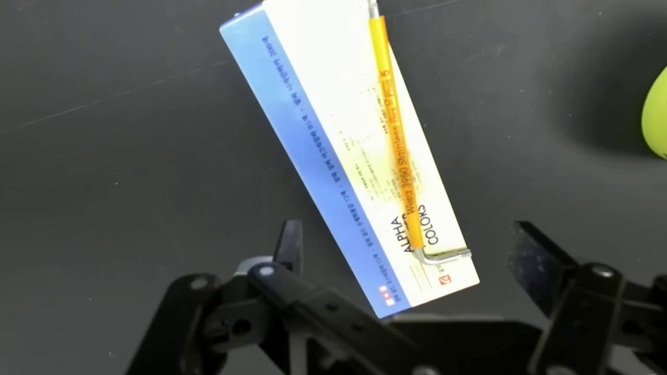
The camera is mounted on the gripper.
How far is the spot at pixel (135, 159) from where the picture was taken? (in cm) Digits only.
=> 26.0
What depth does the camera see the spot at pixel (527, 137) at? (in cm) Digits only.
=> 25.8
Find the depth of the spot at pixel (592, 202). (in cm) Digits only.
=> 28.0
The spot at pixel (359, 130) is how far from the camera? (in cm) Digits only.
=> 21.1
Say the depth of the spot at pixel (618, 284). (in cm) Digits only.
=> 10.9
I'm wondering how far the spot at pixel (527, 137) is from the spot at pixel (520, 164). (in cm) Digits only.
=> 1.9
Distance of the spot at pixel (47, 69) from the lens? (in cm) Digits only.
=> 23.4
